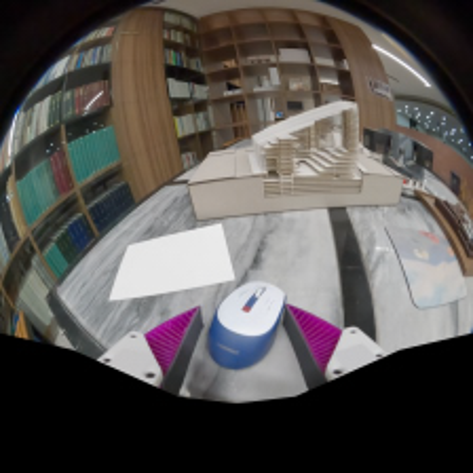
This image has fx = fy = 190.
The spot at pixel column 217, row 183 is 8.0 cm above the table.
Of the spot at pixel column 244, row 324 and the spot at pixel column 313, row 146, the spot at pixel column 244, row 324 is lower.
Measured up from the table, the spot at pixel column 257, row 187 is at 6.3 cm.
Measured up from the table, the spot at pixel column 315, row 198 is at 2.8 cm.
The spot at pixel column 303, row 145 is 12.5 cm above the table.
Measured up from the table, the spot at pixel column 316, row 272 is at 0.0 cm.
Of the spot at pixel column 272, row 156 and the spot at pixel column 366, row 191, the spot at pixel column 272, row 156 is higher.
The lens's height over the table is 19.4 cm.
